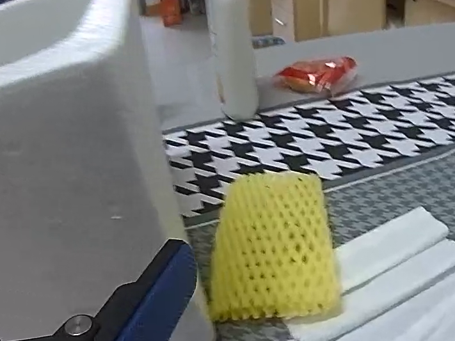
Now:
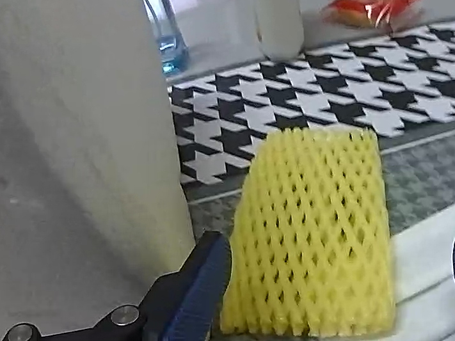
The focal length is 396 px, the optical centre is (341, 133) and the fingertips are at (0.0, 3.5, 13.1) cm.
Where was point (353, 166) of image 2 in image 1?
[303, 200]
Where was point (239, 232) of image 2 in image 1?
[219, 249]
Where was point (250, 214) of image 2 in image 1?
[227, 235]
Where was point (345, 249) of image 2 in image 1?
[300, 256]
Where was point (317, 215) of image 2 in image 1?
[278, 234]
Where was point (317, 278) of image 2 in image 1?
[281, 277]
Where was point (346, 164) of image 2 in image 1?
[298, 199]
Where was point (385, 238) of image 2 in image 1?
[329, 248]
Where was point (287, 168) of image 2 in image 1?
[252, 203]
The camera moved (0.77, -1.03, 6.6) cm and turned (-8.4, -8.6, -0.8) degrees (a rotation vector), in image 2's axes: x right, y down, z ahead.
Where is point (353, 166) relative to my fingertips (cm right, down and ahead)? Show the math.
Same point in image 1: (303, 200)
Lens distortion: small
Without the rotation = (303, 200) rotated by (8.4, 8.6, 0.8) degrees = (362, 141)
Disparity in y = 141 - 166 = -25 px
Pixels from centre = 141 - 133 = 8 px
Depth = (focal length * move down - pixels from centre * move ahead) / disparity = (396 * (-1.03) - 8 * 6.6) / (-25) = (-407.88 - 52.8) / (-25) = -460.68 / (-25) = 18.4 cm
Right of the camera = (x - centre x) * depth / focal length = (353 - 341) * 18.4 / 396 = 0.6 cm
Down from the camera = (y - centre y) * depth / focal length = (166 - 133) * 18.4 / 396 = 1.5 cm
From the fingertips = (right, down, depth) - fingertips = (0.6, 1.5, 18.4) - (0.0, 3.5, 13.1) = (0.6, -2.0, 5.3) cm
Between the fingers? no
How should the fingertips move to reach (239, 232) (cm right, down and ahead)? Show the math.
Same point in image 1: (219, 249)
Lens distortion: too large to triangulate
Depth: about 16.8 cm
Right of the camera: about -4.6 cm
Down from the camera: about 4.4 cm
From the fingertips = (right, down, depth) - fingertips = (-4.6, 4.4, 16.8) - (0.0, 3.5, 13.1) = (-4.6, 0.9, 3.7) cm
Between the fingers? no
